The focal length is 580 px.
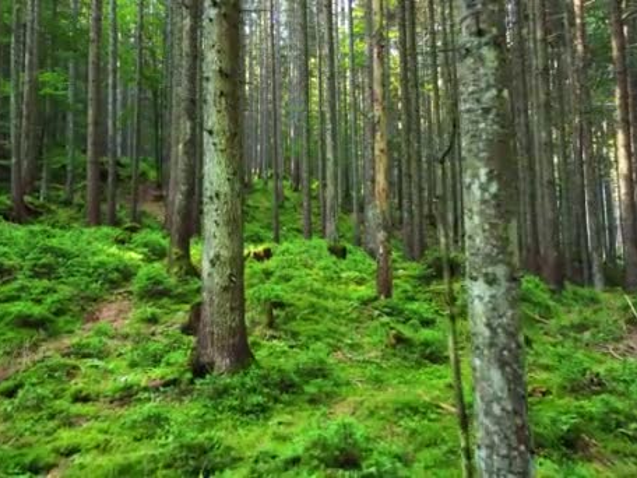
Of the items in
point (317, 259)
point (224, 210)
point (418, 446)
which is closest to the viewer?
point (418, 446)

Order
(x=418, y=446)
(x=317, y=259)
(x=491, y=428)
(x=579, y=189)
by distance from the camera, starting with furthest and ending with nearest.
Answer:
(x=579, y=189)
(x=317, y=259)
(x=418, y=446)
(x=491, y=428)

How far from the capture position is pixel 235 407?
576 centimetres

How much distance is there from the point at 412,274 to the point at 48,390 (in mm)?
8925

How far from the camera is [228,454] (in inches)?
195

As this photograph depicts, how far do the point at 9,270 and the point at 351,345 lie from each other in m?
5.74

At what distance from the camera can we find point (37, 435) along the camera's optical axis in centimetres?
536

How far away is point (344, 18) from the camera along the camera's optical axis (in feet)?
107

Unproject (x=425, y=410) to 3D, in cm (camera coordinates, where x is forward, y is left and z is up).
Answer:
(600, -109, -175)

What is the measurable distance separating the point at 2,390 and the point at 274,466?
3.47m

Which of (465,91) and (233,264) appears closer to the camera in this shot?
(465,91)

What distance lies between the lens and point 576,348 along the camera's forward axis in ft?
31.8

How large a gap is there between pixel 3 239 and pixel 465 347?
27.9ft

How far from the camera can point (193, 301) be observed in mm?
9311

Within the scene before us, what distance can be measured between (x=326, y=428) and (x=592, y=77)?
924 inches

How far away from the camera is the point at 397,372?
743 centimetres

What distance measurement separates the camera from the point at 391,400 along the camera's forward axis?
6.15 metres

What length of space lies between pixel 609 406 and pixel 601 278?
449 inches

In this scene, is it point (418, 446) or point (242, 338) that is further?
point (242, 338)

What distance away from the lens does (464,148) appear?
349cm

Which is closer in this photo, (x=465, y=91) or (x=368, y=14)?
(x=465, y=91)

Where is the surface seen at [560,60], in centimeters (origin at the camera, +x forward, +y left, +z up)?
(2216, -901, 665)

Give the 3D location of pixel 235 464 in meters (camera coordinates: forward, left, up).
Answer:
(4.83, 0.70, -1.90)
